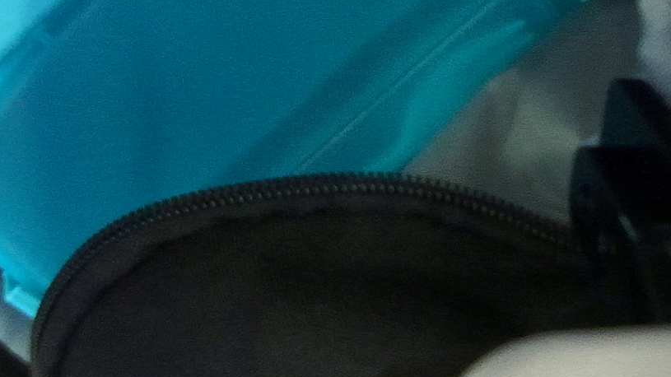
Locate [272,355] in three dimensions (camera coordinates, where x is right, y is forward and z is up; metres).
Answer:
(-0.012, 0.165, -0.031)

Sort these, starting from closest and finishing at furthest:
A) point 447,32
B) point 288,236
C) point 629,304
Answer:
1. point 629,304
2. point 288,236
3. point 447,32

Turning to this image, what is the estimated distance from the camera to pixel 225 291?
16.8 centimetres

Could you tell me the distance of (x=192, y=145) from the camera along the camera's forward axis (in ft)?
0.800

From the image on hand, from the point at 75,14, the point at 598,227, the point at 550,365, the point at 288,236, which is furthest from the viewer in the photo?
the point at 75,14

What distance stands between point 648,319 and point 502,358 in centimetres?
3.3

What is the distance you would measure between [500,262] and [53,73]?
5.21 inches

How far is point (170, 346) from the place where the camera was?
0.172 metres

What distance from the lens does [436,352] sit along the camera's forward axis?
0.157 meters

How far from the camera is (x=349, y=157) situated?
258 mm

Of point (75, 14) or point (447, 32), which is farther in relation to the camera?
point (447, 32)

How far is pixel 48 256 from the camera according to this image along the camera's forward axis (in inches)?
9.60

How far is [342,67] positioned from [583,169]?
111mm

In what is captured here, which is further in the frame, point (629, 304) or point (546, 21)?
point (546, 21)

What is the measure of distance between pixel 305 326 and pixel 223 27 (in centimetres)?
10.1

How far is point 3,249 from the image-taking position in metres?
0.241

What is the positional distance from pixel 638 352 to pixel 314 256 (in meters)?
0.089

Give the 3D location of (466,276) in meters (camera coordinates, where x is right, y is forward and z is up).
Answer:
(0.023, 0.156, -0.016)

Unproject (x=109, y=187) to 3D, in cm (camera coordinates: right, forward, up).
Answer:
(-6.3, 24.2, 0.0)

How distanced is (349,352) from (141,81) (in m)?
0.108

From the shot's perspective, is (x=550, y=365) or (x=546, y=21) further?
(x=546, y=21)

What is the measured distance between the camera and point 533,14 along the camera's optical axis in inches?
10.02

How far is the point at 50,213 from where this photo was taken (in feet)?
0.789
